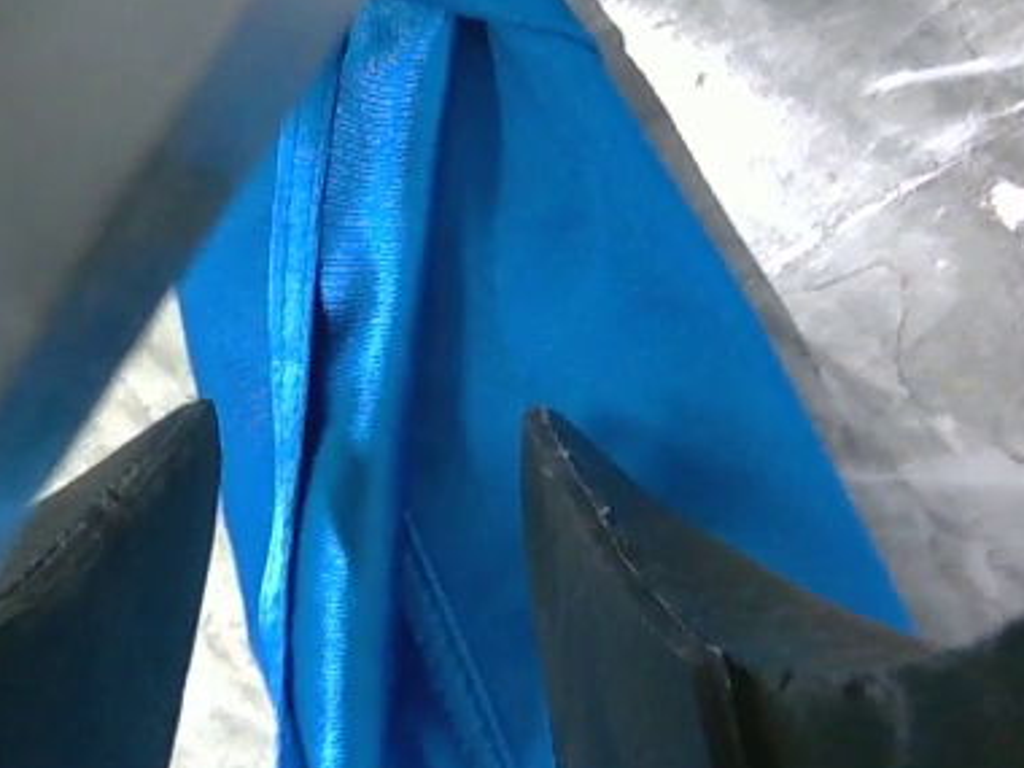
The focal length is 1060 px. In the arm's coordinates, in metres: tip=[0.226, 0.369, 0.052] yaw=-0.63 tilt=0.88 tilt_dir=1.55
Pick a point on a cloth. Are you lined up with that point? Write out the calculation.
Cloth: pixel (462, 249)
Going straight down, the gripper lands at: (457, 376)
Gap right in the picture ≈ -0.002 m
Gap up in the picture ≈ 0.020 m
Picture right, in the arm's axes = (cos(yaw), sin(yaw)) = (cos(-0.63), sin(-0.63)) = (0.808, -0.589)
Picture up, in the arm's axes = (-sin(yaw), cos(yaw)) = (0.589, 0.808)
Move = gap right × picture right + gap up × picture up = -0.002 × (0.808, -0.589) + 0.020 × (0.589, 0.808) = (0.010, 0.017) m
Target = tip + move = (0.226, 0.369) + (0.010, 0.017) = (0.236, 0.386) m
Length of the move = √(0.010² + 0.017²) = 0.01972 m
Lined up (within 0.02 m)? 0.01972 < 0.02, so yes
